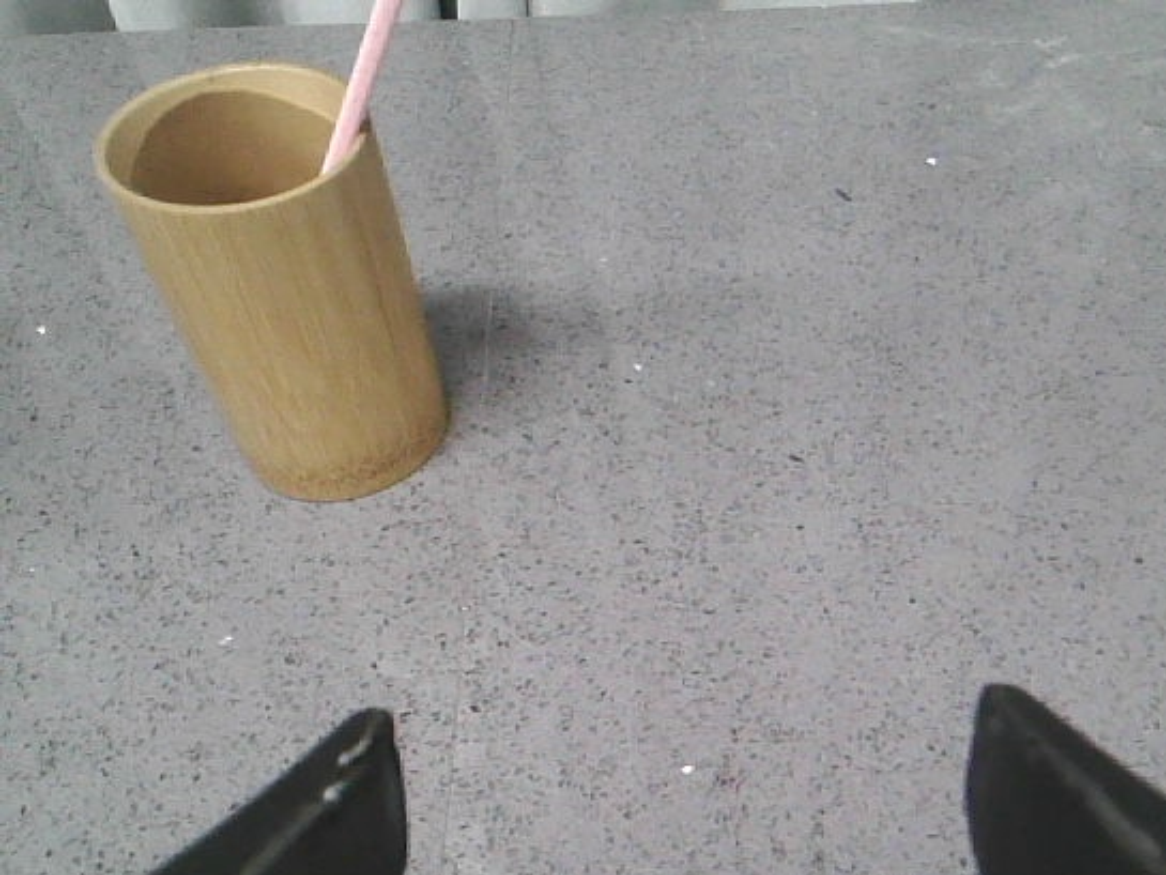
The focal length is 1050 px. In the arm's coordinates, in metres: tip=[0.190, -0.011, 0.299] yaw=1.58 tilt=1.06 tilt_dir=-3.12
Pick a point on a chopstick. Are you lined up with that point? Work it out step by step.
Chopstick: at (360, 82)
Where the gripper would land if lowered straight down: below the picture
Error right in the picture ≈ -0.094 m
Error up in the picture ≈ 0.234 m
Picture right, in the arm's axes = (cos(yaw), sin(yaw)) = (cos(1.58), sin(1.58)) = (-0.009, 1.000)
Picture up, in the arm's axes = (-sin(yaw), cos(yaw)) = (-1.000, -0.009)
Move = error right × picture right + error up × picture up = -0.094 × (-0.009, 1.000) + 0.234 × (-1.000, -0.009) = (-0.233, -0.096) m
New position = tip + move = (0.190, -0.011) + (-0.233, -0.096) = (-0.043, -0.107) m
Distance to move = √((-0.233)² + (-0.096)²) = 0.252 m
Lined up (within 0.02 m)? 0.252 ≥ 0.02, so no
